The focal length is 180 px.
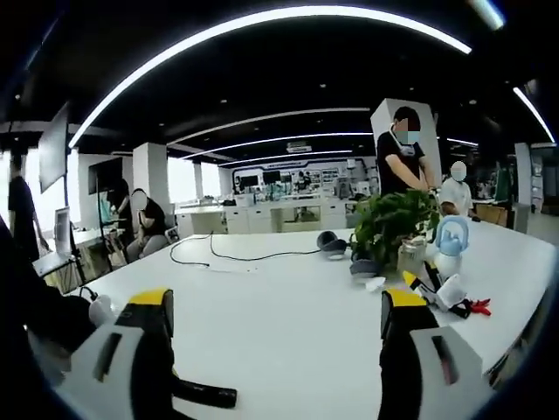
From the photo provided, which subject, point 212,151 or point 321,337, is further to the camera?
point 212,151

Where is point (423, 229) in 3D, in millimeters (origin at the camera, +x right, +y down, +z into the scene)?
(535, 67, 527)

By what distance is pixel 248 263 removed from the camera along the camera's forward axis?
0.767 metres

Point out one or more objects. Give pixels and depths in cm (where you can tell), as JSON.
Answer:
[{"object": "black cable", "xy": [228, 257]}, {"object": "potted green plant", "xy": [391, 220], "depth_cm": 49.5}, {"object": "clear jar", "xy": [409, 257]}]

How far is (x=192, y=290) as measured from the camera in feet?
1.773

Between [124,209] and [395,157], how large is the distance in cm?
301.3

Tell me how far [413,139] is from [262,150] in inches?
168.23

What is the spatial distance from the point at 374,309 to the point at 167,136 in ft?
14.158

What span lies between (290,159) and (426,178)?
403.8 cm

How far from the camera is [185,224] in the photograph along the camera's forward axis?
288.6 centimetres

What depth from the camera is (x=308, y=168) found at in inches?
185.54

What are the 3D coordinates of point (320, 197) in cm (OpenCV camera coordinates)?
(69.5, -23.3, 296.9)

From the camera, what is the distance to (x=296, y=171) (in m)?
4.772

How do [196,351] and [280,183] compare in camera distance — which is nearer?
[196,351]

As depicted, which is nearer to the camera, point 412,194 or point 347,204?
point 412,194

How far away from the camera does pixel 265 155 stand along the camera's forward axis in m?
4.896

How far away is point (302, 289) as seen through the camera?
530mm

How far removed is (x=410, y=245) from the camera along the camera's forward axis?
0.432 m
